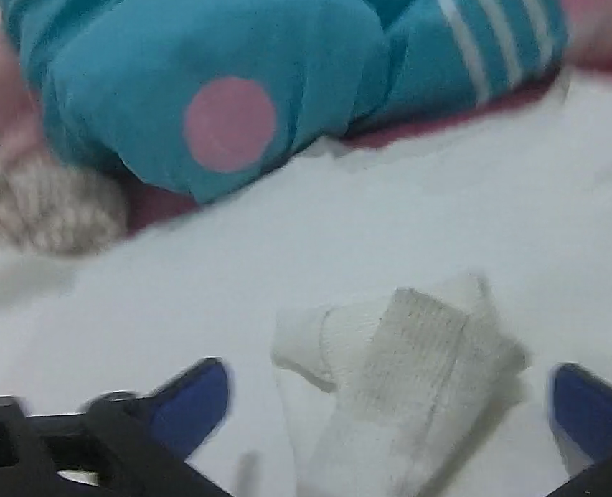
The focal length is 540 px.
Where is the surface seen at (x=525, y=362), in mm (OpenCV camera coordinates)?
(69, 37, 157)

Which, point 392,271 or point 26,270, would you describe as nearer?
point 392,271

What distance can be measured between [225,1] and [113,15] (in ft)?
0.263

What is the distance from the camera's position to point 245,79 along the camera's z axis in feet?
1.009

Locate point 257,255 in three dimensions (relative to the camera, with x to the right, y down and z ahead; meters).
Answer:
(-0.024, 0.004, 0.267)

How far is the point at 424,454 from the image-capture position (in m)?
0.129

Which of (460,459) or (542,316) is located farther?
(542,316)

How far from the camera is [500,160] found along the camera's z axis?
0.273m

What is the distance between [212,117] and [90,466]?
0.256m

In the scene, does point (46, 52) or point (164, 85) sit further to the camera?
point (46, 52)

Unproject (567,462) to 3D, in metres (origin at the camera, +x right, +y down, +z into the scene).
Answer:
(0.067, 0.057, 0.121)

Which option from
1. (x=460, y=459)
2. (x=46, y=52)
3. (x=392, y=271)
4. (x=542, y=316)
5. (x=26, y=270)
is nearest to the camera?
(x=460, y=459)

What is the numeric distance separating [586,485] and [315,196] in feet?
0.820

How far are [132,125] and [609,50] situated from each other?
0.327 metres

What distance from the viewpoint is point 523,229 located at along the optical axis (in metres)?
0.217

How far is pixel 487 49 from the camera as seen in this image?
12.06 inches

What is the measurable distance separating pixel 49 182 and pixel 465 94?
0.318 m

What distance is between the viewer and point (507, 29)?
0.297 m

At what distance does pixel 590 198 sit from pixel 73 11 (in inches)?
18.82

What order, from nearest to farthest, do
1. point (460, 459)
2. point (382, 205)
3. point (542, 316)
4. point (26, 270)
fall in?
point (460, 459) → point (542, 316) → point (382, 205) → point (26, 270)

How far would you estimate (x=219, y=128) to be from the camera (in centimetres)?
31.7

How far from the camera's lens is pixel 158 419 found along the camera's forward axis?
0.105m

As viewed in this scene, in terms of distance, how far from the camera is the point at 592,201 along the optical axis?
21.6 centimetres
